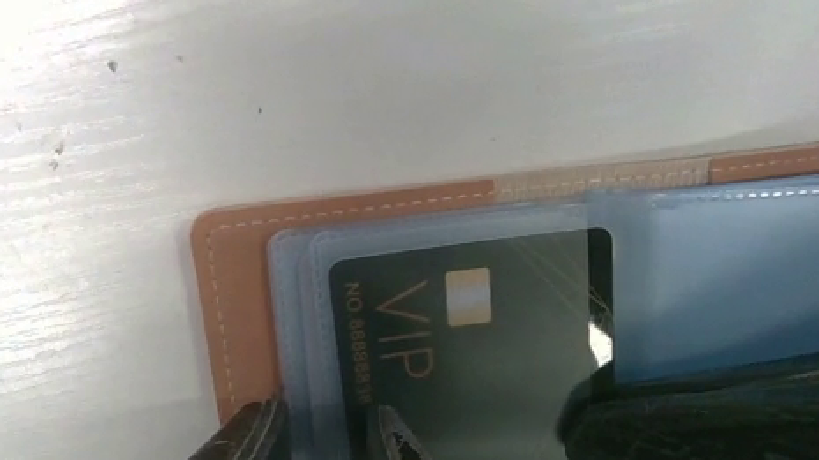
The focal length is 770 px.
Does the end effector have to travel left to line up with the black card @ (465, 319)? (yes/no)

No.

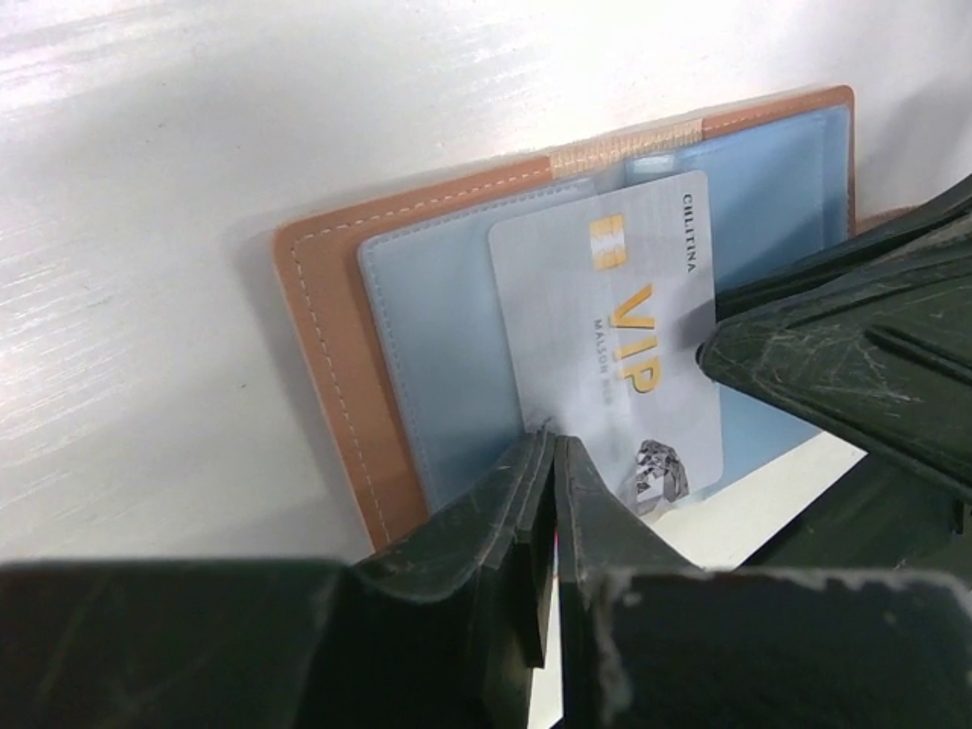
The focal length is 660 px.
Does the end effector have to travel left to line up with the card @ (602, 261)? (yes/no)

No.

